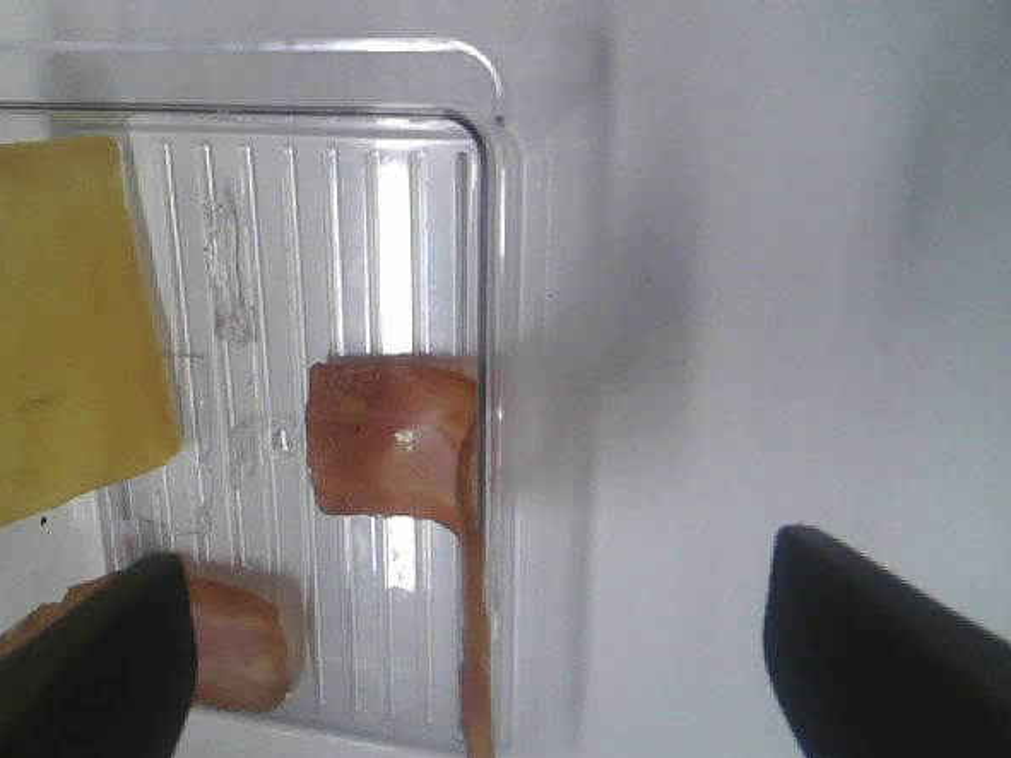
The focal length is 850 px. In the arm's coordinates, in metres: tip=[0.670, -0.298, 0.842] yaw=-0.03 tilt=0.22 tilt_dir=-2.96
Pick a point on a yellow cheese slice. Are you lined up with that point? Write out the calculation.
Yellow cheese slice: pixel (43, 389)
Where the gripper would land: (541, 342)
Gap right in the picture ≈ -0.116 m
Gap up in the picture ≈ -0.009 m
Picture right, in the arm's axes = (cos(yaw), sin(yaw)) = (cos(-0.03), sin(-0.03)) = (1.000, -0.030)
Picture up, in the arm's axes = (-sin(yaw), cos(yaw)) = (0.030, 1.000)
Move = gap right × picture right + gap up × picture up = -0.116 × (1.000, -0.030) + (-0.009) × (0.030, 1.000) = (-0.116, -0.006) m
New position = tip + move = (0.670, -0.298) + (-0.116, -0.006) = (0.554, -0.304) m
Distance to move = √((-0.116)² + (-0.006)²) = 0.116 m
Lined up (within 0.02 m)? 0.116 ≥ 0.02, so no
